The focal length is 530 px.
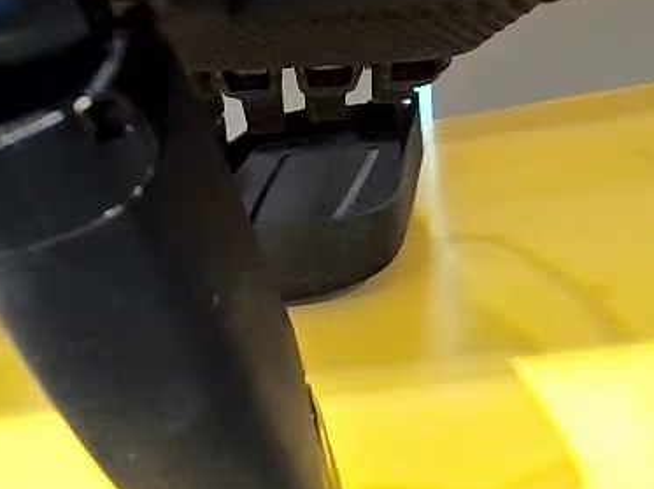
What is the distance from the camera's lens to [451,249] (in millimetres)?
276

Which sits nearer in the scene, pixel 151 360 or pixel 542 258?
pixel 151 360

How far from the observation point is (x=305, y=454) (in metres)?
0.09

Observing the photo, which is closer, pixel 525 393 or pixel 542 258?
pixel 525 393

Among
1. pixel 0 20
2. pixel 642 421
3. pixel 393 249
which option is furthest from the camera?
pixel 393 249

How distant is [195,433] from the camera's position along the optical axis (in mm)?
73

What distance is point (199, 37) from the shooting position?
0.227 feet

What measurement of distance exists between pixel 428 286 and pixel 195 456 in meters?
0.18

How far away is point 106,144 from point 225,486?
5.3 cm

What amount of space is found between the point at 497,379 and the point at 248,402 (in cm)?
12.9

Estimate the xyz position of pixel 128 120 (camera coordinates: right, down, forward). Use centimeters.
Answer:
(-2.3, -1.4, 5.9)

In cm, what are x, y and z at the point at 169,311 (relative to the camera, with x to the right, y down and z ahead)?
(-2.0, 0.8, 6.6)

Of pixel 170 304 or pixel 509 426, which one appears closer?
pixel 170 304

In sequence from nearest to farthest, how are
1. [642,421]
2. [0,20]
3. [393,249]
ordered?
[0,20], [642,421], [393,249]

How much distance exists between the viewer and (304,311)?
0.24 m

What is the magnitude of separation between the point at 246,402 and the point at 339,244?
161mm

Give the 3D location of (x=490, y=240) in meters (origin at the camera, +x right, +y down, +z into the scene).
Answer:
(0.081, -0.002, 0.278)

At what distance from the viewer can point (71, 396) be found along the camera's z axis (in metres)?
0.07

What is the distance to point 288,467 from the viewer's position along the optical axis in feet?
0.28

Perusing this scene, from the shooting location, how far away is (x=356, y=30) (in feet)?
0.23

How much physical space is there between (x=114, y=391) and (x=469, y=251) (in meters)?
0.23

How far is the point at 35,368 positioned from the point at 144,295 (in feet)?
0.06

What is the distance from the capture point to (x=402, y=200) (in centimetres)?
24.9
